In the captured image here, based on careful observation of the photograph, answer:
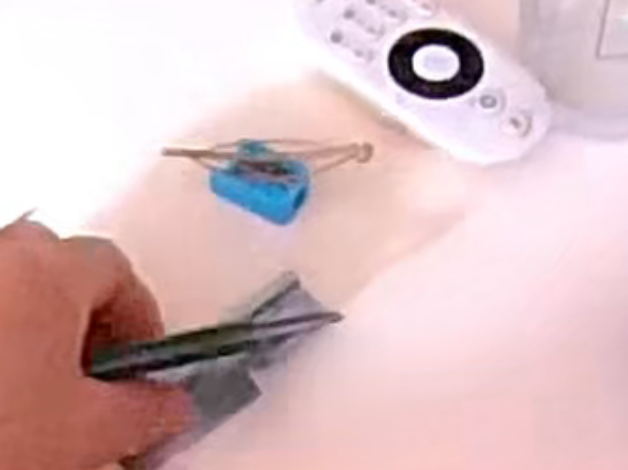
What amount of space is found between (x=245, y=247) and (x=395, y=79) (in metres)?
0.08

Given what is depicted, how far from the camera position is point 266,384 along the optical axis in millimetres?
417

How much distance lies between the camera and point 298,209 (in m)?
0.45

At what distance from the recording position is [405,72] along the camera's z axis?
0.47 meters

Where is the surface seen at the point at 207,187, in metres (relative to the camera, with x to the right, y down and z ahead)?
(-0.035, -0.016, 0.452)

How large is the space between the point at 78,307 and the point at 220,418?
0.237 feet

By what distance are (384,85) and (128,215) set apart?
0.10m

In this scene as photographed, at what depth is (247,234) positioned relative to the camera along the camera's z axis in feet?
1.48

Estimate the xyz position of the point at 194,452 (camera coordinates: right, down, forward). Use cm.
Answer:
(-3.5, 6.4, 40.5)

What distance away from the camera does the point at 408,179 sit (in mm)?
452

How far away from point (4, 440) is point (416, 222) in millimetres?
168

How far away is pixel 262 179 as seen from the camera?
0.45m

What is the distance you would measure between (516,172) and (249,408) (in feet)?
0.40

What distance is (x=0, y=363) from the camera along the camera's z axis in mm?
327

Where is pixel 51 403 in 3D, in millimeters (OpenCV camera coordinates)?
(-64, 41, 338)

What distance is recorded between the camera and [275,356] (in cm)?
41.8

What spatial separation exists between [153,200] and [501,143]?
0.12 metres

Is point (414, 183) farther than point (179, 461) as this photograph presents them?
Yes

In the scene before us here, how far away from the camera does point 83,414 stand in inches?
13.84

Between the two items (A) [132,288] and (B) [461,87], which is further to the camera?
(B) [461,87]
